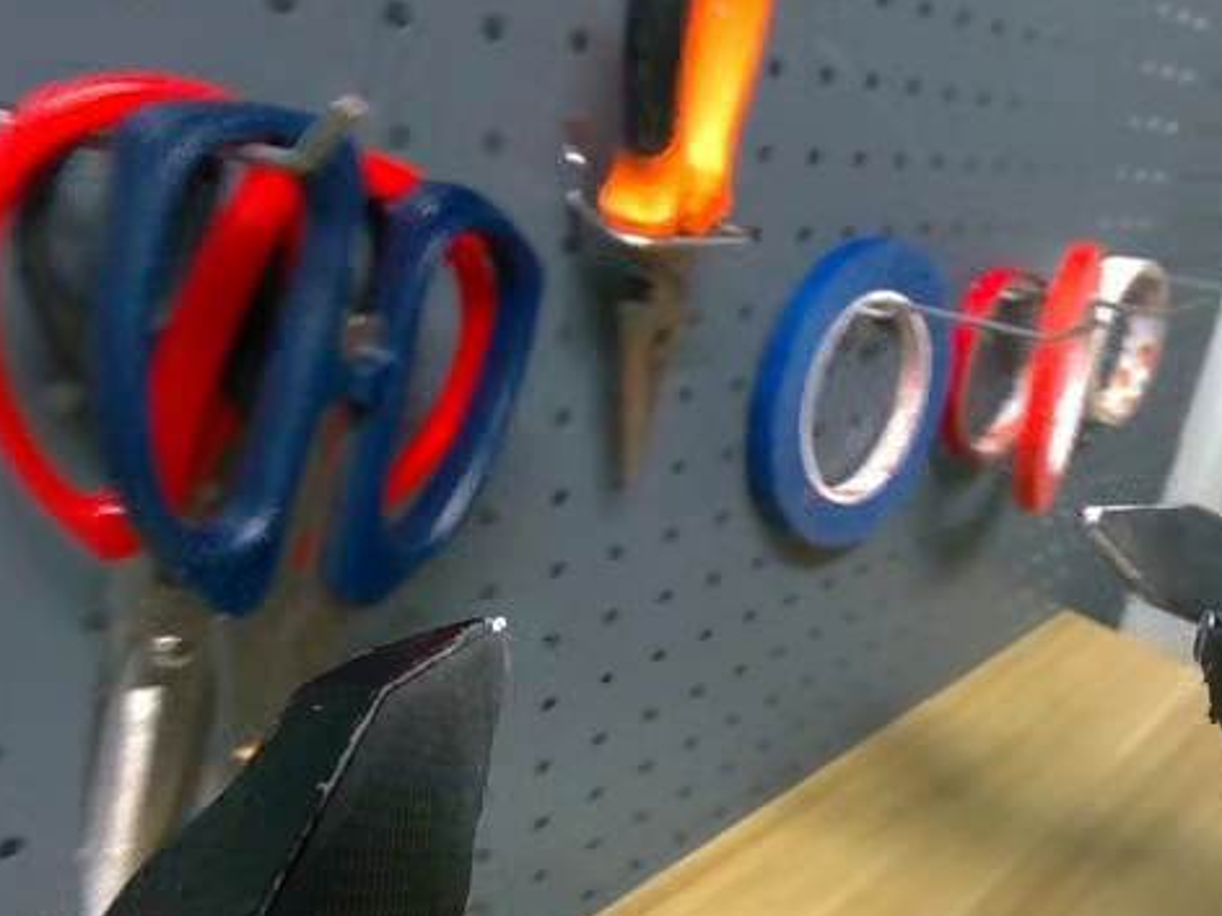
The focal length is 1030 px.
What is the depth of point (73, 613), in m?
0.20
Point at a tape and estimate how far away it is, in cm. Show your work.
Pixel: (862, 273)
Edges: (802, 538), (901, 242)
Apparent size = √((901 − 802)² + (538 − 242)²) = 312 px
Real size ≈ 10.8 cm
Depth = focal length × real size / apparent size = 1030 × 10.8 / 312 = 35.7 cm
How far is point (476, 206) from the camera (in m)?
0.17
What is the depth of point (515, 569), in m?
0.29
